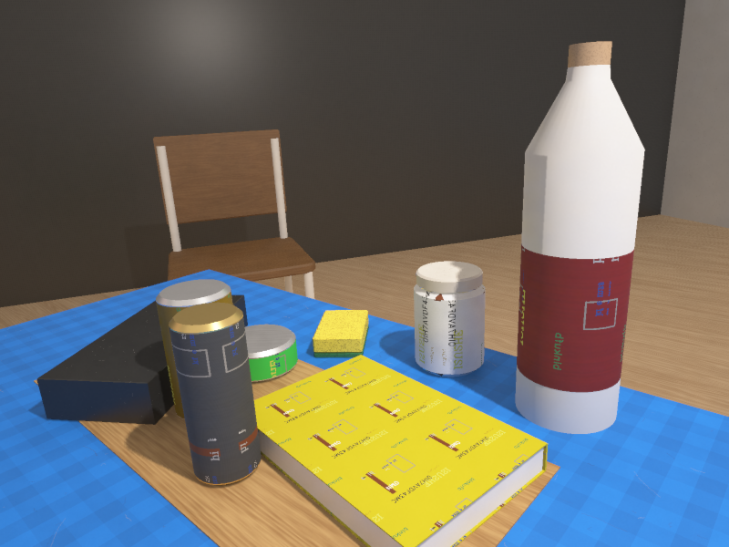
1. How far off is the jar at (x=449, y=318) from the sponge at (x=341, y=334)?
The sponge at (x=341, y=334) and the jar at (x=449, y=318) are 14.1 cm apart.
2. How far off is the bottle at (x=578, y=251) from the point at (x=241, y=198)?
The point at (x=241, y=198) and the bottle at (x=578, y=251) are 162.6 cm apart.
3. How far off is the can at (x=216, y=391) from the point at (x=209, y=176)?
The point at (x=209, y=176) and the can at (x=216, y=391) are 157.7 cm apart.
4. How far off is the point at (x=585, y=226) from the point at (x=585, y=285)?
The point at (x=585, y=285) and the point at (x=585, y=226) are 4.7 cm apart.
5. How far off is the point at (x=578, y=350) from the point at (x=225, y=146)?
The point at (x=225, y=146) and the point at (x=578, y=350) are 162.5 cm apart.
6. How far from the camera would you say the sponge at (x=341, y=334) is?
The camera is separated from the sponge at (x=341, y=334) by 61.2 cm.
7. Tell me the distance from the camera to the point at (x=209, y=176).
The camera depth at the point at (x=209, y=176) is 183.8 cm.
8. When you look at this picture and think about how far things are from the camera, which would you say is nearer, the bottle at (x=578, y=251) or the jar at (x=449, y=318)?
The bottle at (x=578, y=251) and the jar at (x=449, y=318) differ in depth, and the closer of them is the bottle.
